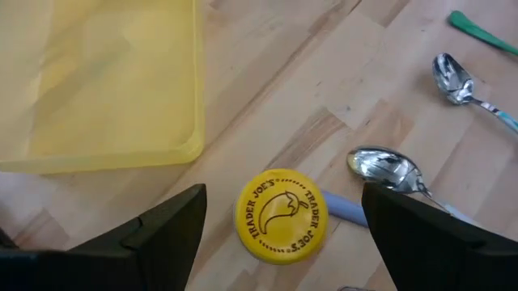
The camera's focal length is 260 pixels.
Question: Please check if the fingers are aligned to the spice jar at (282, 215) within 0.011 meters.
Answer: no

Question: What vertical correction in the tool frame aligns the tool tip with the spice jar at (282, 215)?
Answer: down 0.021 meters

